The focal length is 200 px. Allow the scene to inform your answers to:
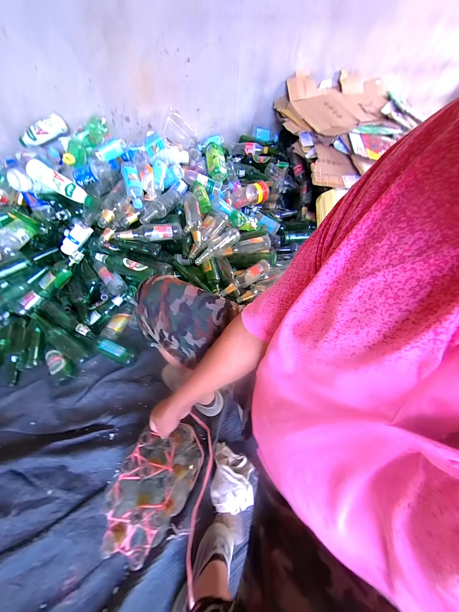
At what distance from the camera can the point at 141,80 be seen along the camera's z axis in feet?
3.018

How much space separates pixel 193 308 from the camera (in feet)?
1.389

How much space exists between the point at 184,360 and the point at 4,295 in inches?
32.67

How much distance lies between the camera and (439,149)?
0.144m

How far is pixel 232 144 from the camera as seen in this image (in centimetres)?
114.9

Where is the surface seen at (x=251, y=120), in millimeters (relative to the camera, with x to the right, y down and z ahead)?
(134, -1144, 1217)

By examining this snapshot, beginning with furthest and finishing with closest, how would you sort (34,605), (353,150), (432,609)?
(353,150), (34,605), (432,609)

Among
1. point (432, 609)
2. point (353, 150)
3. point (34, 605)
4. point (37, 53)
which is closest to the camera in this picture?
point (432, 609)

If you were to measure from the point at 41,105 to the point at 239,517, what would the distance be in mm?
1715

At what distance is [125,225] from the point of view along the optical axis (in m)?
0.764

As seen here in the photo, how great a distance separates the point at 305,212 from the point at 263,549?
4.151 feet

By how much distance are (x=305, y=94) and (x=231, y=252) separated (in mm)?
1066

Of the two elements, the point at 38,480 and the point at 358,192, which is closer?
the point at 358,192

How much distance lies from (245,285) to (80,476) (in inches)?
34.67

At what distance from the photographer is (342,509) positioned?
0.199m

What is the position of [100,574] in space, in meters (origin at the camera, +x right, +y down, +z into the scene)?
(-0.355, 0.735, 0.540)

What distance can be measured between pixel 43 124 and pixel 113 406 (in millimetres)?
1169

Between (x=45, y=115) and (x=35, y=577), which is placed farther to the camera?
(x=45, y=115)

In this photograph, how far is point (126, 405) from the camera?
74.4 centimetres

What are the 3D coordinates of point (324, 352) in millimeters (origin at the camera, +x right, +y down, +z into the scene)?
(94, 46, 196)

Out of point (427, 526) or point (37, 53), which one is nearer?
point (427, 526)

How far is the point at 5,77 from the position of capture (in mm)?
727

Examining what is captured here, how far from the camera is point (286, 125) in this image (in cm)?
108.7
